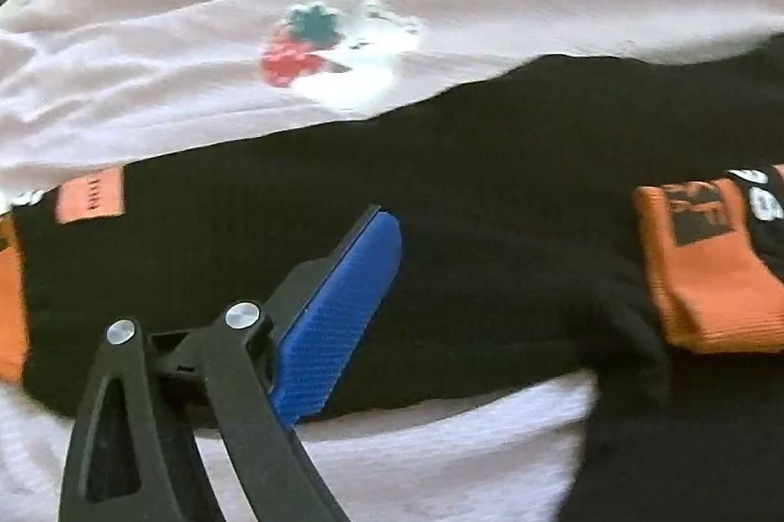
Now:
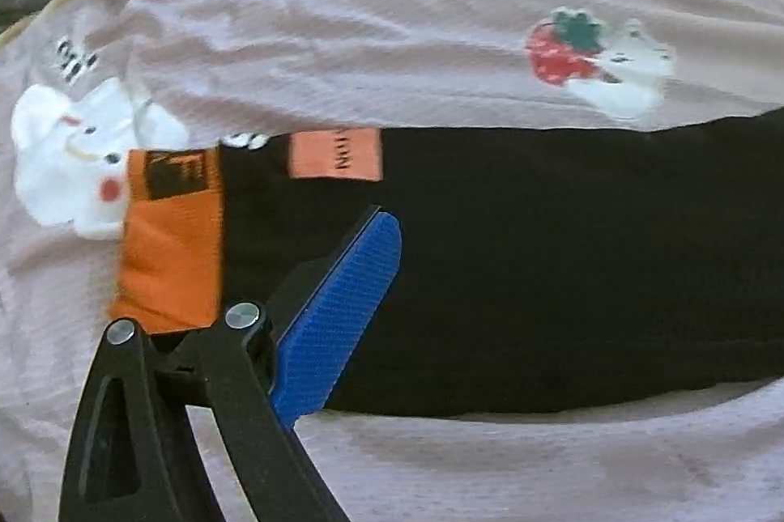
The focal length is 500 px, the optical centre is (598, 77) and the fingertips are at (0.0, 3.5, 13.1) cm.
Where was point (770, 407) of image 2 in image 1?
[508, 426]
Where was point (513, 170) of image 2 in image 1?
[225, 184]
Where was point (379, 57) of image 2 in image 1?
[139, 95]
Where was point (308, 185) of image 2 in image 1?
[71, 229]
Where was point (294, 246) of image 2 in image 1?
[71, 284]
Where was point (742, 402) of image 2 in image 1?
[468, 420]
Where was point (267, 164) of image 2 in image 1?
[45, 216]
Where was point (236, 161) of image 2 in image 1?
[24, 218]
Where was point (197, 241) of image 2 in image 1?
[10, 292]
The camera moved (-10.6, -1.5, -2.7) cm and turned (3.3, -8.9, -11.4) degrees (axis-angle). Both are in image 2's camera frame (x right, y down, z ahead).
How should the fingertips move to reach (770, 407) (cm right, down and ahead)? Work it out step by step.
In image 1: (508, 426)
Lens distortion: too large to triangulate
Depth ≈ 15.8 cm
Right of the camera ≈ 6.8 cm
Down from the camera ≈ 13.1 cm
Offset = (right, down, depth) - fingertips = (6.8, 13.1, 15.8) - (0.0, 3.5, 13.1) = (6.8, 9.6, 2.7) cm
If I closed now, would that point be between the fingertips? no
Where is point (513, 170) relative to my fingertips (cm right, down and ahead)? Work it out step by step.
In image 1: (225, 184)
Lens distortion: too large to triangulate
Depth ≈ 22.4 cm
Right of the camera = (x - centre x) * depth / focal length = (513 - 598) * 22.4 / 500 = -3.8 cm
Down from the camera = (y - centre y) * depth / focal length = (170 - 77) * 22.4 / 500 = 4.2 cm
Offset = (right, down, depth) - fingertips = (-3.8, 4.2, 22.4) - (0.0, 3.5, 13.1) = (-3.8, 0.7, 9.3) cm
If I closed now, would that point be between the fingertips? no
